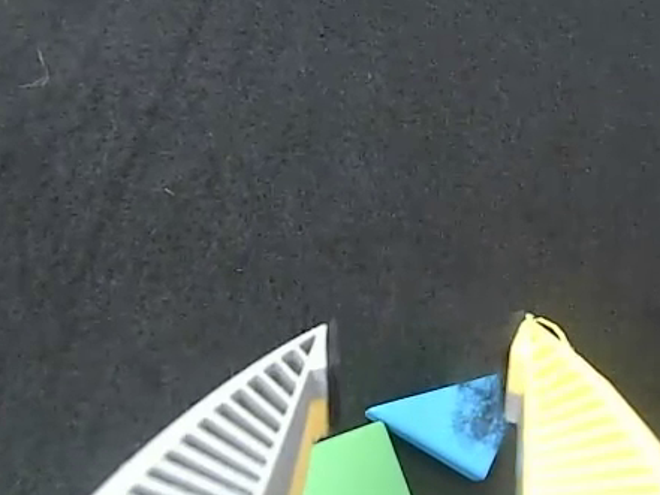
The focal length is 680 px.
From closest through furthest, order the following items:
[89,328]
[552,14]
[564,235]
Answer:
[89,328]
[564,235]
[552,14]

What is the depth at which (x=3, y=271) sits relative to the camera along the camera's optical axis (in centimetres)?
18.5

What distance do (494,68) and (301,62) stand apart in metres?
0.066

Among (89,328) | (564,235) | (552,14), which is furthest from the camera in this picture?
(552,14)

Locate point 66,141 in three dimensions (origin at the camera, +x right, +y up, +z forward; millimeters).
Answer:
(-75, 31, 201)

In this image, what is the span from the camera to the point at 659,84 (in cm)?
23.4

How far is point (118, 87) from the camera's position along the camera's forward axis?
0.210m

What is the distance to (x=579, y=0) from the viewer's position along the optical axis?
9.65 inches

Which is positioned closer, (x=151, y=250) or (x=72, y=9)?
(x=151, y=250)

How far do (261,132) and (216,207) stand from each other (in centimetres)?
2.9

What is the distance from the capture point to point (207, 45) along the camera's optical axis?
0.220m

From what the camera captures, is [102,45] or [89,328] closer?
[89,328]

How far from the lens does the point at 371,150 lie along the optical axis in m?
0.211

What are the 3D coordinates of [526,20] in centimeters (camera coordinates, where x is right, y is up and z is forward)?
(7.0, 8.1, 23.9)

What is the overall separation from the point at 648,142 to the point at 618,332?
0.230ft

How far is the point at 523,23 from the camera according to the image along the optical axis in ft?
0.781

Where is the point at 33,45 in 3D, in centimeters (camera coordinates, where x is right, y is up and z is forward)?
(-8.9, 6.1, 21.2)

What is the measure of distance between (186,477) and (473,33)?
0.624ft

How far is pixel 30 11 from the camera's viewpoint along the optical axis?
21.7 centimetres

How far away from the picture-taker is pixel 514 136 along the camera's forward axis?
0.719 ft

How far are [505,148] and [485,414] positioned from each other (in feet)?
0.286

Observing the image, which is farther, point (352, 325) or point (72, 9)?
point (72, 9)

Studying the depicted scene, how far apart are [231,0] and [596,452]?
185 millimetres
